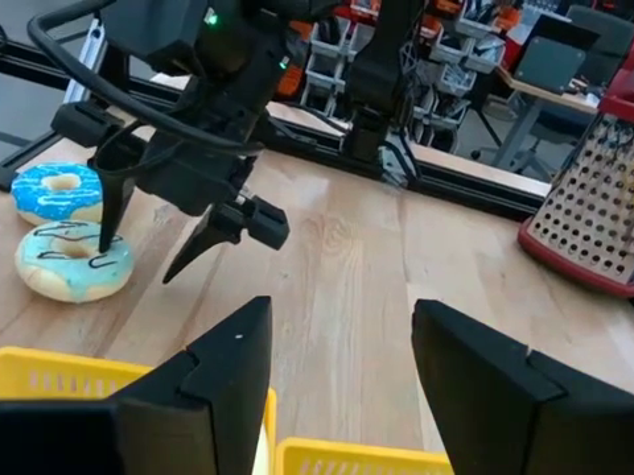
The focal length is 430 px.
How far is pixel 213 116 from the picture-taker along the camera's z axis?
283 millimetres

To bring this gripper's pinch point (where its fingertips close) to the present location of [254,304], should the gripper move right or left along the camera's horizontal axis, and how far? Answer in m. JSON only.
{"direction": "left", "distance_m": 0.021}

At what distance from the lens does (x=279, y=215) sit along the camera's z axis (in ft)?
1.085

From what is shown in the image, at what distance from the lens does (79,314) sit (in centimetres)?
31.1

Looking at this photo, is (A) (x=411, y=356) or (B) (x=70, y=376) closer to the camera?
(B) (x=70, y=376)

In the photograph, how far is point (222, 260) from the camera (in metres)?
0.401

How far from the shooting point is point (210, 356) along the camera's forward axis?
0.233 feet

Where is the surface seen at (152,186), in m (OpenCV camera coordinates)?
(-0.101, -0.031, 0.258)

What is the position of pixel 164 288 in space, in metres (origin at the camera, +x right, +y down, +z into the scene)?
(-0.129, 0.043, 0.354)

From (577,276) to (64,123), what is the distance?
21.67 inches

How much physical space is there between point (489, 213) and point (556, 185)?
0.116 m

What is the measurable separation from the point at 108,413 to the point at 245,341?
4.4cm

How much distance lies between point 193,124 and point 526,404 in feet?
0.873

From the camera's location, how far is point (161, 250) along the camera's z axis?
39.0 centimetres

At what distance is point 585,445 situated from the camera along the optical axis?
0.167 ft

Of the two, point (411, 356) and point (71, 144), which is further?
point (71, 144)

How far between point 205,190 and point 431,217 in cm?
38.1

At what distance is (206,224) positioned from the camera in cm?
31.4

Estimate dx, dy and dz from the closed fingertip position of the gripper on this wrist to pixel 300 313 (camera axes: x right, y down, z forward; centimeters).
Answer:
(-2.1, 4.7, 26.5)

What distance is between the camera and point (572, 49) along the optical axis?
182.5 cm

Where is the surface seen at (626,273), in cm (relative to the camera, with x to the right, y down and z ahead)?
(34.8, 4.1, 49.1)

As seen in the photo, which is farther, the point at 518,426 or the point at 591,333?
the point at 591,333

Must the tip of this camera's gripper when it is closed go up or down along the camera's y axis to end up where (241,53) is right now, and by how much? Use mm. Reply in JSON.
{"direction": "up", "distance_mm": 135}

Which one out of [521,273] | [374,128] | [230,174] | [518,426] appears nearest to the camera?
[518,426]

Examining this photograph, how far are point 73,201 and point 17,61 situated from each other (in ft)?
1.223

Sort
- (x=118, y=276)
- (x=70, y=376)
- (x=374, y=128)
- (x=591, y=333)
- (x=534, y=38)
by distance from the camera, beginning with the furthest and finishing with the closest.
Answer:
(x=534, y=38) → (x=374, y=128) → (x=591, y=333) → (x=118, y=276) → (x=70, y=376)

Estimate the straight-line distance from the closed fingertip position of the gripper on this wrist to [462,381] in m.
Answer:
0.037
